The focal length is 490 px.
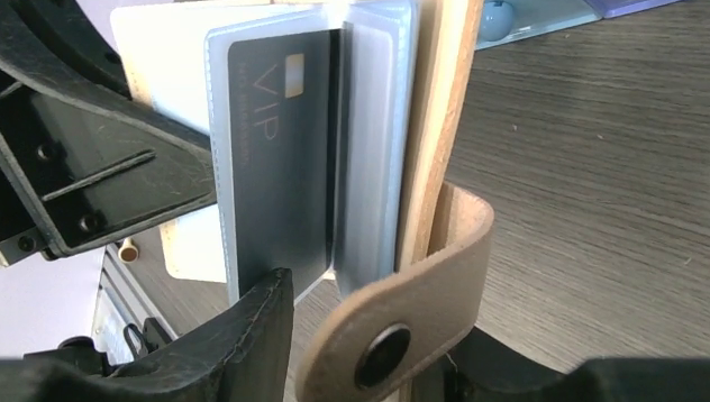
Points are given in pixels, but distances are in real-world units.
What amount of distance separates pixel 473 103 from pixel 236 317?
21.7cm

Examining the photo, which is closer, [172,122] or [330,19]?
[330,19]

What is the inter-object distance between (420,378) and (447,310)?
0.020m

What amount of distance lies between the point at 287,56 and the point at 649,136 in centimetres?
17.6

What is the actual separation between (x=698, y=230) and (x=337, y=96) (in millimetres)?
166

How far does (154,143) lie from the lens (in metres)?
0.165

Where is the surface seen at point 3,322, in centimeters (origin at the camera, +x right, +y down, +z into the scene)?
(-49.8, 17.3, 67.2)

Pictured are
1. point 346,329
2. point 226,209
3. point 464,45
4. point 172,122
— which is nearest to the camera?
point 346,329

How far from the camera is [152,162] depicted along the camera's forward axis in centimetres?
16.8

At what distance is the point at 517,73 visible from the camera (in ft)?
0.860

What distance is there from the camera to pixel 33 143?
0.173m

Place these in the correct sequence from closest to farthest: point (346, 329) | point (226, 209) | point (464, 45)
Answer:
point (346, 329) < point (464, 45) < point (226, 209)

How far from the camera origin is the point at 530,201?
0.817 ft

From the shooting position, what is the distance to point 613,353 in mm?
213

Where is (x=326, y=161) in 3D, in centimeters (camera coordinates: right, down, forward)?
(-0.8, -1.1, 13.3)

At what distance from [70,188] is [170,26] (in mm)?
69

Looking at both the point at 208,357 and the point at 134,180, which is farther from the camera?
the point at 134,180

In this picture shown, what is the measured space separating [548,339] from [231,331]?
7.51 inches

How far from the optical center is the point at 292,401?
374 millimetres

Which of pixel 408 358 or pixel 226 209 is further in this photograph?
pixel 226 209

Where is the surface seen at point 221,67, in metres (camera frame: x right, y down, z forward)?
(-0.027, -0.027, 0.100)

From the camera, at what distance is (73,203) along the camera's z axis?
0.180 meters

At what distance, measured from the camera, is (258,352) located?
9.2 cm
